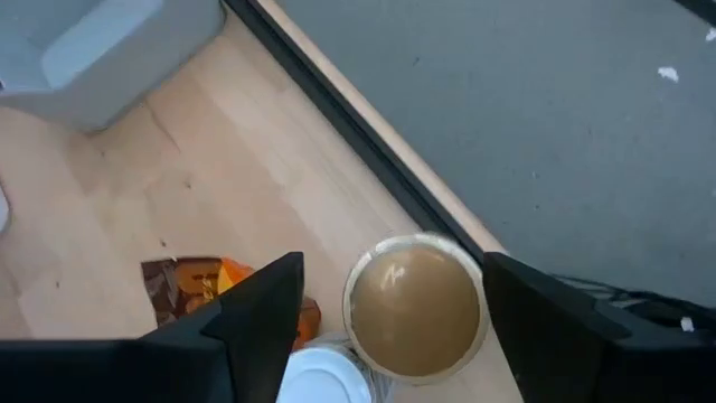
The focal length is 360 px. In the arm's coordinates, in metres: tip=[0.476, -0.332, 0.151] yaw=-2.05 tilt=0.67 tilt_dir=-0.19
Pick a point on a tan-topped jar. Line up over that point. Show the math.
Tan-topped jar: pixel (416, 302)
Where the gripper would land: (407, 276)
Error right in the picture ≈ 0.003 m
Error up in the picture ≈ -0.011 m
Picture right, in the arm's axes = (cos(yaw), sin(yaw)) = (cos(-2.05), sin(-2.05)) = (-0.461, -0.887)
Picture up, in the arm's axes = (-sin(yaw), cos(yaw)) = (0.887, -0.461)
Move = error right × picture right + error up × picture up = 0.003 × (-0.461, -0.887) + (-0.011) × (0.887, -0.461) = (-0.011, 0.002) m
New position = tip + move = (0.476, -0.332) + (-0.011, 0.002) = (0.465, -0.330) m
Distance to move = √((-0.011)² + 0.002²) = 0.011 m
Lined up before the move (within 0.02 m)? 0.011 < 0.02, so yes
